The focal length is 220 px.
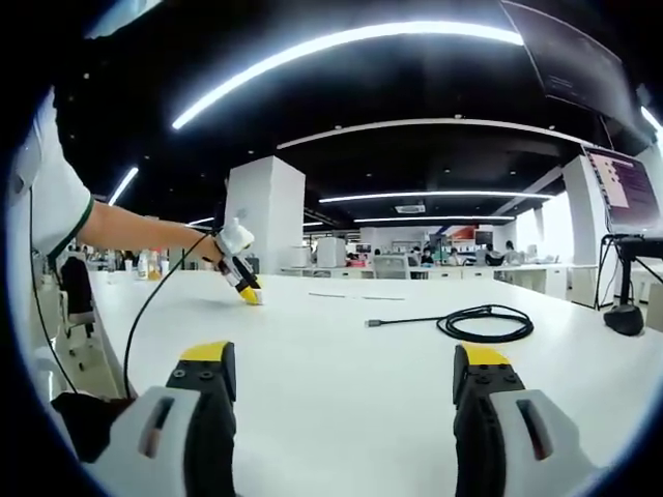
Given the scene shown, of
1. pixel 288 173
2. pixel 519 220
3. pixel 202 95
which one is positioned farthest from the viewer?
pixel 519 220

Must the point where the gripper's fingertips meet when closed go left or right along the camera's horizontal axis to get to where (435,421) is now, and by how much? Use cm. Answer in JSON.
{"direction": "right", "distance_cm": 5.1}

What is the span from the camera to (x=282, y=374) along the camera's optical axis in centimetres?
18.1

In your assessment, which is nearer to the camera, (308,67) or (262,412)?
(262,412)

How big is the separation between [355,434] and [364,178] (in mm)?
4788

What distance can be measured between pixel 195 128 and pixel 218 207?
5.635ft

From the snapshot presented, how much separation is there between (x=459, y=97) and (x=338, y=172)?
9.351 feet

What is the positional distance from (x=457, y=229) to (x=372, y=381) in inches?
248.93

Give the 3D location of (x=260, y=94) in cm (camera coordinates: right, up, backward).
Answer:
(-101.4, 190.5, -199.2)

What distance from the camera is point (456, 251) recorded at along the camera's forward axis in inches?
220.89

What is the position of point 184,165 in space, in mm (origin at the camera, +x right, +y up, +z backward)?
(-3109, 1695, -3168)

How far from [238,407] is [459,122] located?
3336 mm

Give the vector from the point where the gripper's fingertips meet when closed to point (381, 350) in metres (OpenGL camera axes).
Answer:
(0.035, -0.065, -0.118)

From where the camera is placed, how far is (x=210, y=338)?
0.814 ft

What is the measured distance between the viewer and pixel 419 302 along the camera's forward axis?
1.723 ft

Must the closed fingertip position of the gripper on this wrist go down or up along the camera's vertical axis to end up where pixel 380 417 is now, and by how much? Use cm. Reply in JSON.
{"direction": "down", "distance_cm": 6.1}

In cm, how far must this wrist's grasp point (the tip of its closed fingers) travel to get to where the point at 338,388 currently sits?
7.3

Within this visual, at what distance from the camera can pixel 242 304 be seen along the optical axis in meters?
0.479

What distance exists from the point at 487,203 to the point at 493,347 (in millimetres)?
6412

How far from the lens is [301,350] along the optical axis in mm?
246

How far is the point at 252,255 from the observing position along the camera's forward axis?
129.19 inches

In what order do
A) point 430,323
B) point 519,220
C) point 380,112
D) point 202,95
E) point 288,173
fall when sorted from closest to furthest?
point 430,323 → point 202,95 → point 380,112 → point 288,173 → point 519,220

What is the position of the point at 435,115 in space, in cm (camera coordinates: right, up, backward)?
(125.2, 187.4, -237.7)

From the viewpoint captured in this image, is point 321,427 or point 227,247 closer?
point 321,427

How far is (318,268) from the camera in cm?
290.9

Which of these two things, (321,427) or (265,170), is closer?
(321,427)

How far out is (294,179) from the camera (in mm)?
3863
